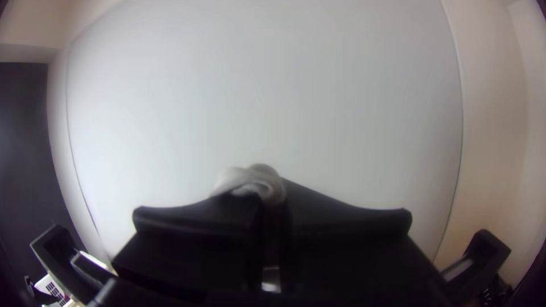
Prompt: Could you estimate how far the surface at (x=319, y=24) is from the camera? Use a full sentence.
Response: The estimated depth of the surface at (x=319, y=24) from the camera is 16.9in.

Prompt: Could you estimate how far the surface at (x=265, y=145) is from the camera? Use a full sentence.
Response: The estimated depth of the surface at (x=265, y=145) from the camera is 19.9in.

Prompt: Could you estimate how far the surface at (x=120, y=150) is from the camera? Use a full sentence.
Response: The estimated depth of the surface at (x=120, y=150) from the camera is 21.6in.

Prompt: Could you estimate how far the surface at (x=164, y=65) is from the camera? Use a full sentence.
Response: The estimated depth of the surface at (x=164, y=65) from the camera is 18.9in.

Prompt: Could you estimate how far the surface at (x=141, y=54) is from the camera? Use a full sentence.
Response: The estimated depth of the surface at (x=141, y=54) from the camera is 18.7in.

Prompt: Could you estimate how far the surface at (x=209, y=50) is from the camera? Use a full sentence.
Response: The estimated depth of the surface at (x=209, y=50) from the camera is 18.3in.

